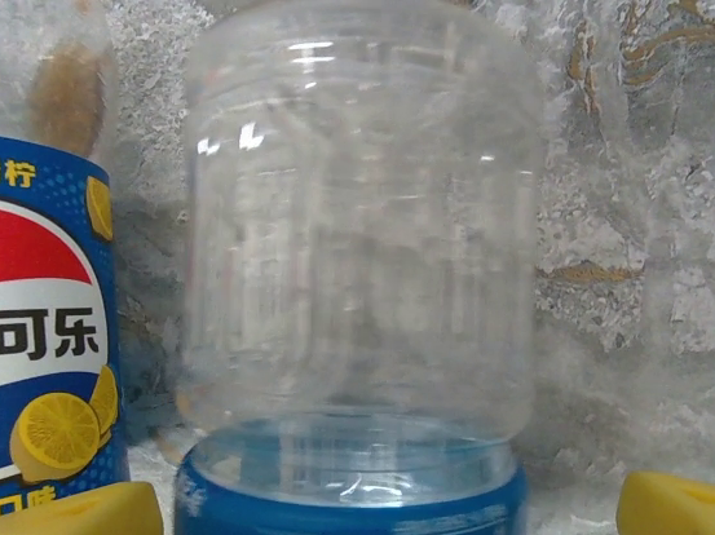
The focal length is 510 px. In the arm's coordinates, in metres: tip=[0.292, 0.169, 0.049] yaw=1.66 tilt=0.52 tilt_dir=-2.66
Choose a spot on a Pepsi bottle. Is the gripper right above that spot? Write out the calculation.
Pepsi bottle: at (32, 336)
Spot straight below the gripper: (414, 460)
Offset right in the picture ~ -0.068 m
Offset up in the picture ~ 0.032 m
Picture right, in the arm's axes = (cos(yaw), sin(yaw)) = (cos(1.66), sin(1.66)) = (-0.089, 0.996)
Picture up, in the arm's axes = (-sin(yaw), cos(yaw)) = (-0.996, -0.089)
Move = offset right * picture right + offset up * picture up = -0.068 * (-0.089, 0.996) + 0.032 * (-0.996, -0.089) = (-0.026, -0.071) m
New position = tip + move = (0.292, 0.169) + (-0.026, -0.071) = (0.266, 0.098) m
Distance to move = sqrt((-0.026)**2 + (-0.071)**2) = 0.076 m
Lined up (within 0.02 m)? 0.076 >= 0.02, so no
